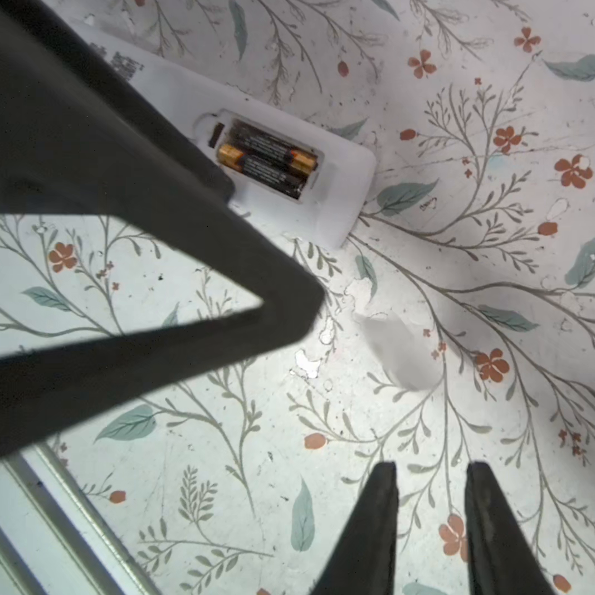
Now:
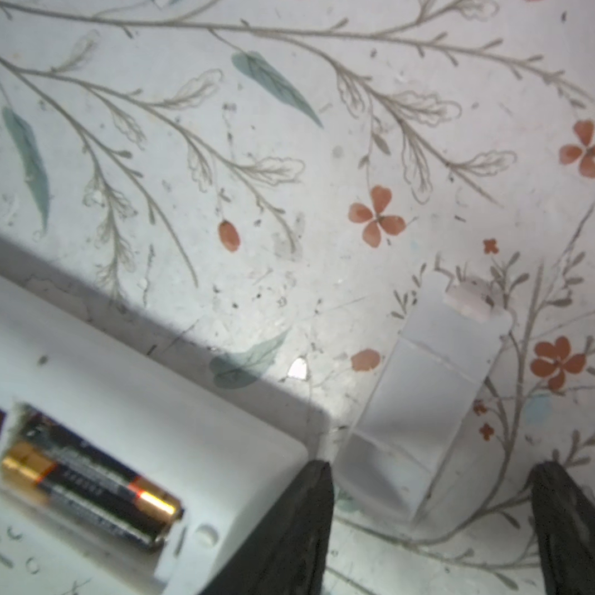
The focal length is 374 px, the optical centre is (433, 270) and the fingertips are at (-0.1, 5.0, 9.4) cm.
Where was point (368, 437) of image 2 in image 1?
[404, 175]
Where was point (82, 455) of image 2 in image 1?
[265, 140]
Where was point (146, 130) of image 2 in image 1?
[306, 16]
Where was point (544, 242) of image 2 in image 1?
[504, 80]
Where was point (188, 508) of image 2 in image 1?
[321, 159]
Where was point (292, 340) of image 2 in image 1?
[369, 123]
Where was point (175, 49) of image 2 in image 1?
out of view
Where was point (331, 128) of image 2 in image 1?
[403, 21]
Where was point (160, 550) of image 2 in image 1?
[301, 190]
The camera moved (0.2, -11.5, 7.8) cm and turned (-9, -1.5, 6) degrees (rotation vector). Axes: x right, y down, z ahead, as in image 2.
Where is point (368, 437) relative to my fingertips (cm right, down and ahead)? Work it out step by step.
Match in image 1: (404, 175)
Lens distortion: small
Without the rotation = (404, 175) rotated by (9, 1.5, -6) degrees = (399, 113)
Parallax in y = 113 - 437 = -324 px
Pixels from centre = 113 - 270 = -157 px
Depth = (focal length * move down - pixels from centre * move ahead) / parallax = (374 * (-11.5) - (-157) * 7.8) / (-324) = (-4301 - (-1224.6)) / (-324) = -3076.4 / (-324) = 9.5 cm
Right of the camera ≈ -1.7 cm
Down from the camera ≈ 4.0 cm
From the fingertips = (right, down, depth) - fingertips = (-1.7, 4.0, 9.5) - (-0.1, 5.0, 9.4) = (-1.6, -1.0, 0.1) cm
Between the fingers? maybe
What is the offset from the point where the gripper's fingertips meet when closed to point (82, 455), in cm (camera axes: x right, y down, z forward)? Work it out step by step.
Match in image 1: (265, 140)
Lens distortion: small
Without the rotation = (265, 140) rotated by (9, 1.5, -6) degrees = (249, 91)
Parallax in y = 91 - 455 = -364 px
Pixels from centre = 91 - 270 = -179 px
Depth = (focal length * move down - pixels from centre * move ahead) / parallax = (374 * (-11.5) - (-179) * 7.8) / (-364) = (-4301 - (-1396.2)) / (-364) = -2904.8 / (-364) = 8.0 cm
Right of the camera ≈ -7.5 cm
Down from the camera ≈ 3.7 cm
From the fingertips = (right, down, depth) - fingertips = (-7.5, 3.7, 8.0) - (-0.1, 5.0, 9.4) = (-7.4, -1.3, -1.4) cm
Between the fingers? no
